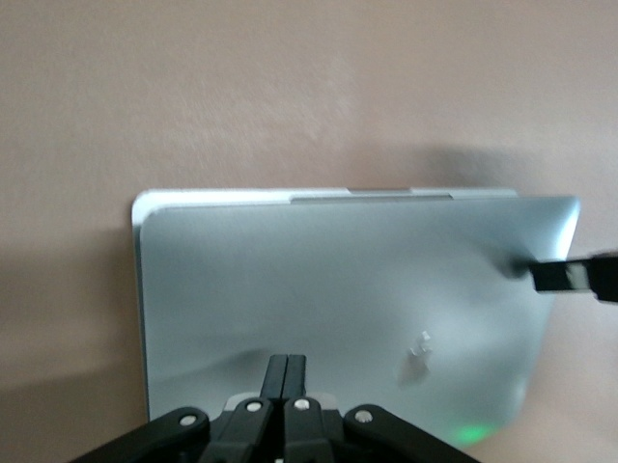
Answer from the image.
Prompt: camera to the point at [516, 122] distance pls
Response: 0.327 m

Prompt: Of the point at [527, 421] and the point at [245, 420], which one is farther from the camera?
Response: the point at [527, 421]

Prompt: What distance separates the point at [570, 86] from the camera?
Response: 0.360 m

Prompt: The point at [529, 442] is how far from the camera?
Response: 0.384 m

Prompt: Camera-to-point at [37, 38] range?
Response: 0.164 m

